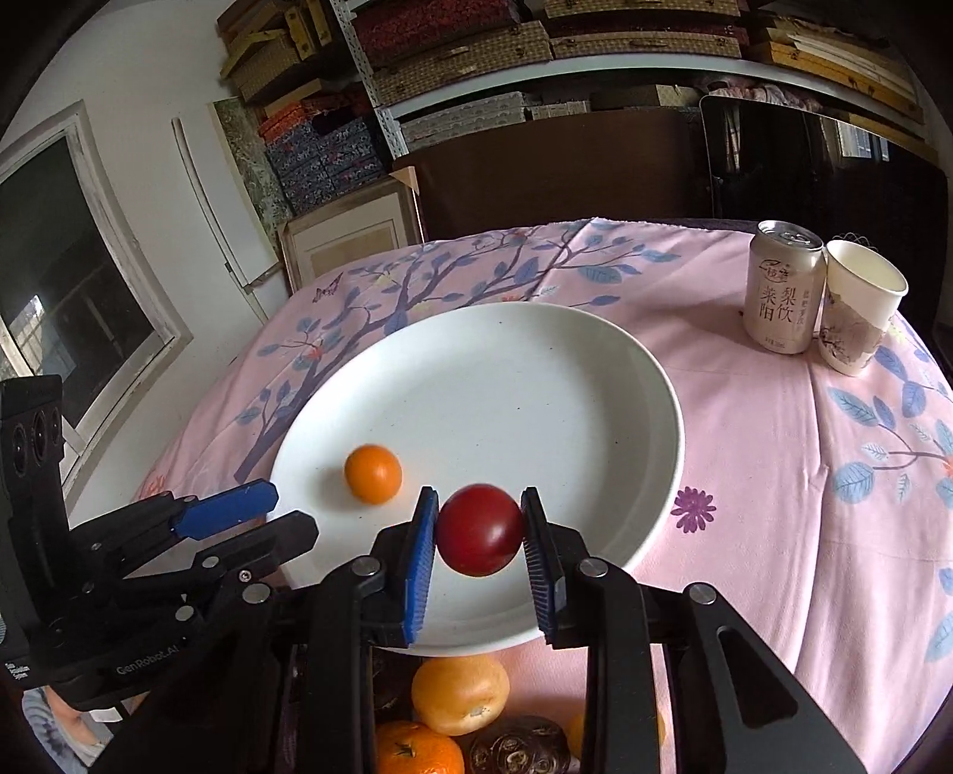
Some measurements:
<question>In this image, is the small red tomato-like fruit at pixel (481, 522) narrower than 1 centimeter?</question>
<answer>no</answer>
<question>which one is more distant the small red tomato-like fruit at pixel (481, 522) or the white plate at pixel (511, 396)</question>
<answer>the white plate</answer>
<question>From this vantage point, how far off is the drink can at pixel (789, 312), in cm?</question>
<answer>18.2 centimeters</answer>
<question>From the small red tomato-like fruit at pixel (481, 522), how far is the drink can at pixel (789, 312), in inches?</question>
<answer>9.9 inches</answer>
